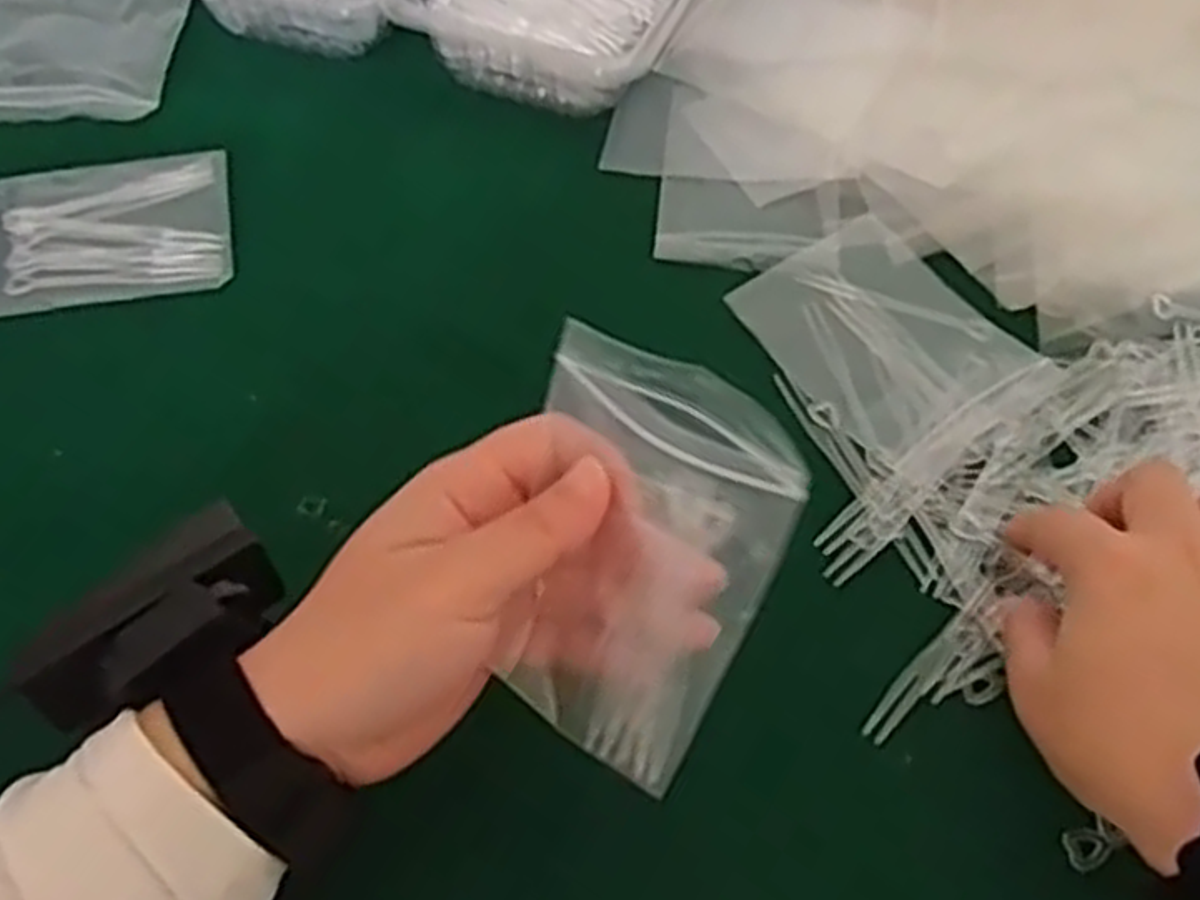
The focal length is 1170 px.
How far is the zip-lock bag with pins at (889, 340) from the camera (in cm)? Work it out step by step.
Edge pixels: (848, 487), (1041, 356)
Real size ~ 9.7 cm
Size in the image = sqrt((1041 - 848)**2 + (487 - 356)**2) = 233 px
Depth = focal length * real size / size in the image = 1170 * 9.7 / 233 = 48.7 cm
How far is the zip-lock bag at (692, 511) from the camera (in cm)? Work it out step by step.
Edge pixels: (702, 367), (565, 735)
Real size ~ 11.0 cm
Size in the image = sqrt((702 - 565)**2 + (735 - 367)**2) = 393 px
Depth = focal length * real size / size in the image = 1170 * 11.0 / 393 = 32.7 cm
